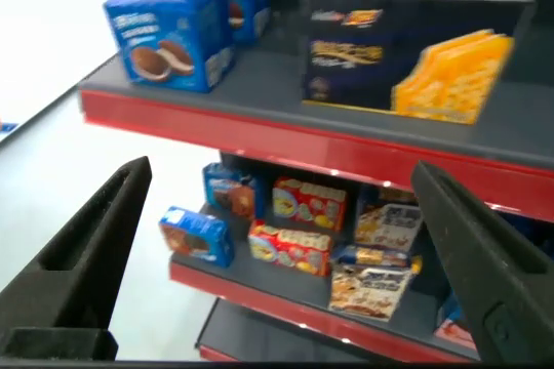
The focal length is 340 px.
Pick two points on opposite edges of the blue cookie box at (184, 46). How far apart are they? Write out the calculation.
True span ≈ 12.2 cm
Endpoints: (118, 46), (232, 46)
Span in the image = 232 - 118 = 114 px
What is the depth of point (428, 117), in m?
0.294
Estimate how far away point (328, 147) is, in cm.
30.0
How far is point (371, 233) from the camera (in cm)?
60.9
